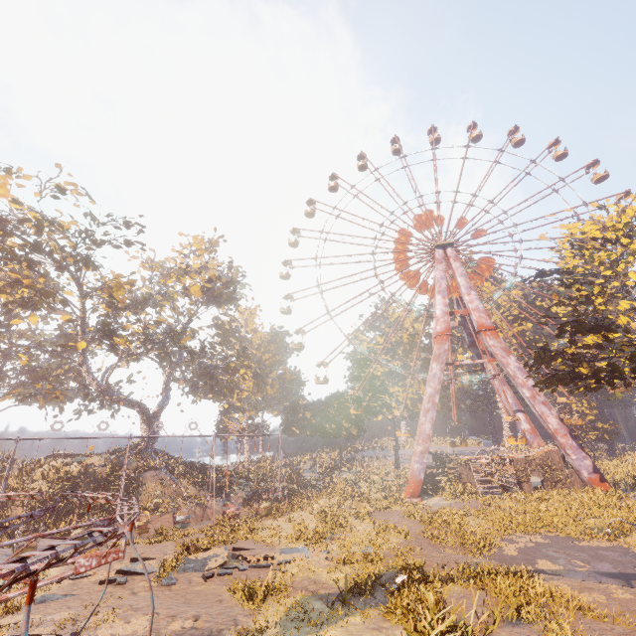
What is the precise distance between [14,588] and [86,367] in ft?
72.7

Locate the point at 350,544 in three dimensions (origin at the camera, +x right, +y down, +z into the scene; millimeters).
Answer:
(1579, 11053, 15547)

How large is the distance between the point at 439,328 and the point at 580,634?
27.8m

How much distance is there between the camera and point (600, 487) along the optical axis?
2533 cm

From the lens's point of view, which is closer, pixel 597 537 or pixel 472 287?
pixel 597 537

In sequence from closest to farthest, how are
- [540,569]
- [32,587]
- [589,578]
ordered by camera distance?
[32,587] → [589,578] → [540,569]

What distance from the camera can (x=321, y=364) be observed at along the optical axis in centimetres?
3903

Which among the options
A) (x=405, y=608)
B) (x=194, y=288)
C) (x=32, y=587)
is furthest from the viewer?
(x=194, y=288)

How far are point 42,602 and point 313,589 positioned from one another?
10110 millimetres

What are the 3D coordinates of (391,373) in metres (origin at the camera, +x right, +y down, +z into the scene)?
(10.85, 8.19, 47.25)

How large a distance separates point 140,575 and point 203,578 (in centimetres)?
309

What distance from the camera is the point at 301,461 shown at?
2195 inches

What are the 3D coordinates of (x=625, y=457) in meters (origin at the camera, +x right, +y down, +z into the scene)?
(44.04, 19.99, 45.53)

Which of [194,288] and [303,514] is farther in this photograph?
[194,288]

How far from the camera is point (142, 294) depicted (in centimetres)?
3572

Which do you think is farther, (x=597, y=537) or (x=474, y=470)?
(x=474, y=470)

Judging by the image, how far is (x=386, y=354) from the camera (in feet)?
157

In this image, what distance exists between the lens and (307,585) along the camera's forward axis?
11859mm

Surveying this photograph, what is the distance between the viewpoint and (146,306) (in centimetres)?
3806

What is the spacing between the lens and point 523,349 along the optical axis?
5588cm

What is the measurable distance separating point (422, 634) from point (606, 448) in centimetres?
5694

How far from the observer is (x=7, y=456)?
3134 centimetres

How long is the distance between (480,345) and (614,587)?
29.5 meters
